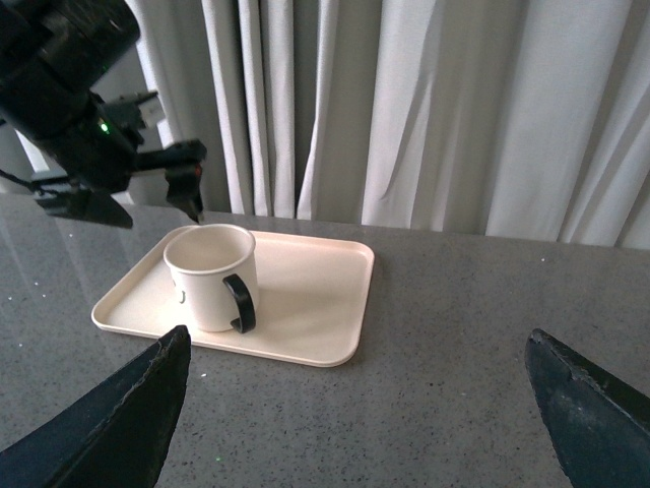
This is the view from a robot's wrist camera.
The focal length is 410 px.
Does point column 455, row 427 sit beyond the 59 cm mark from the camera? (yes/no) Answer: no
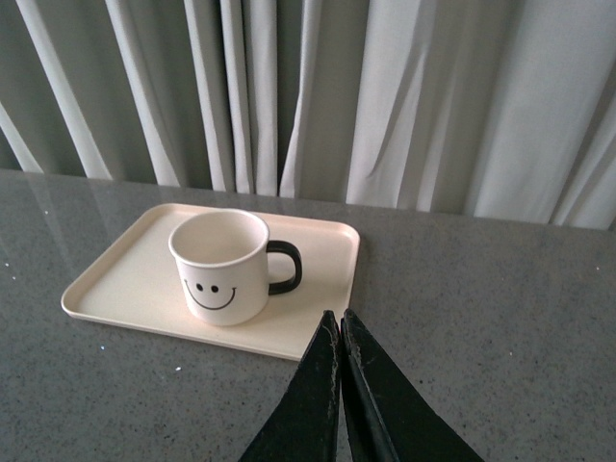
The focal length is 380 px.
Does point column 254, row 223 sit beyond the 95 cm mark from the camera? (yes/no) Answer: no
